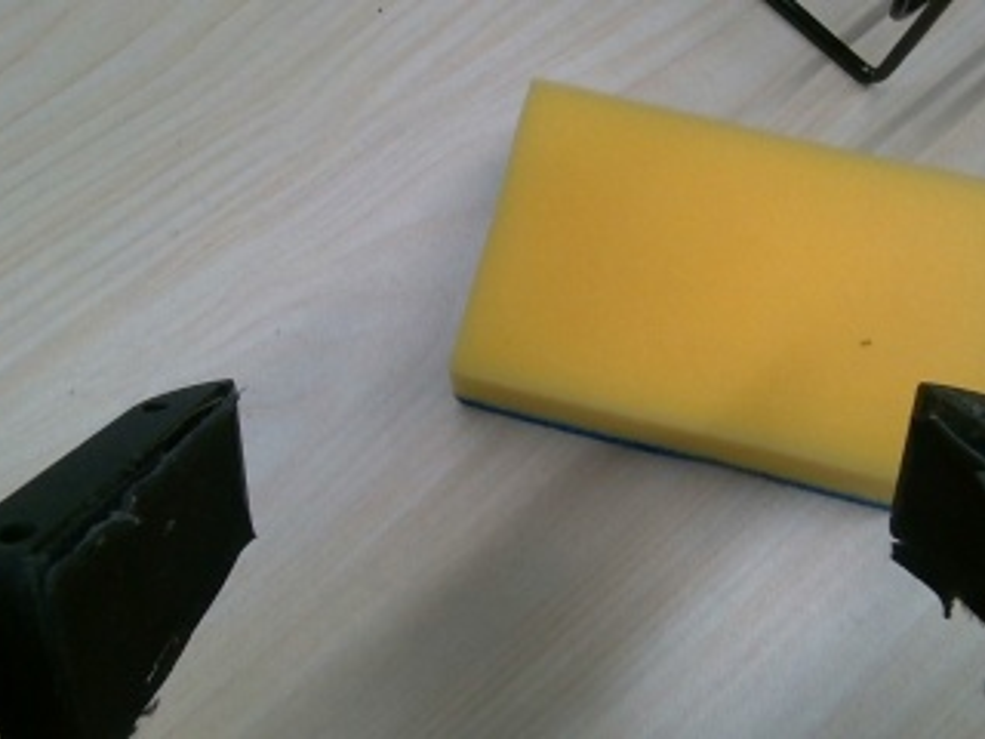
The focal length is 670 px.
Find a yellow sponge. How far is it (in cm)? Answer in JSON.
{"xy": [740, 278], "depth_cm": 13.7}
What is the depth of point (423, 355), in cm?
16.6
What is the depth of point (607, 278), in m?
0.137
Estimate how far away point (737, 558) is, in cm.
15.3
